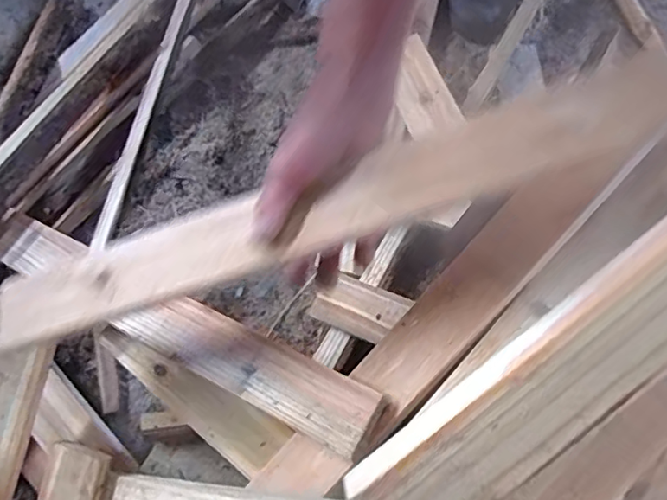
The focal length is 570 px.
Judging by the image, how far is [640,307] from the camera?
0.775ft

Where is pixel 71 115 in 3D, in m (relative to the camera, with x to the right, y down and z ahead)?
(-0.282, -0.145, 0.621)

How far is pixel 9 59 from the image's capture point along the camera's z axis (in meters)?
0.728

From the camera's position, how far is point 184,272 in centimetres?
39.2

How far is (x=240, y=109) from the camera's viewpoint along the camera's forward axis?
68.3cm

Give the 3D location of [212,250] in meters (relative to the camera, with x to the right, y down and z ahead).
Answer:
(-0.082, 0.000, 0.391)

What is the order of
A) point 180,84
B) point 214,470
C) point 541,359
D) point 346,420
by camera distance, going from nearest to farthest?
point 541,359, point 346,420, point 214,470, point 180,84

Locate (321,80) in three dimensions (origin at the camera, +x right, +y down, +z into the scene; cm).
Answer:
(-0.7, -10.6, 35.8)

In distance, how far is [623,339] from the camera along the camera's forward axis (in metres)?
0.239

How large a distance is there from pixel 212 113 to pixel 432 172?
0.398 metres

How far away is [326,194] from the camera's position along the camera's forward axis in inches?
14.92

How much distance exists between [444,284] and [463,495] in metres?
0.211

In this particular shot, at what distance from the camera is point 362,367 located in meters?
0.447

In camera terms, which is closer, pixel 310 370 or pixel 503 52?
pixel 310 370

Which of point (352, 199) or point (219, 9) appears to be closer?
point (352, 199)

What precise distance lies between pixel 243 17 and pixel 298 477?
524 millimetres

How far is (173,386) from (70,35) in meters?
0.461

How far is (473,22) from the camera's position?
26.35 inches

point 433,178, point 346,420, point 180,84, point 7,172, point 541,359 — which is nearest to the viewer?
point 541,359

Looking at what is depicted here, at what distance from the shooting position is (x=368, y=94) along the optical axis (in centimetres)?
36.4

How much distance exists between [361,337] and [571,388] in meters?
0.319

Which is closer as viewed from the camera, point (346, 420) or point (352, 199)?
point (352, 199)

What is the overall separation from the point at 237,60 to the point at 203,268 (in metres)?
0.390
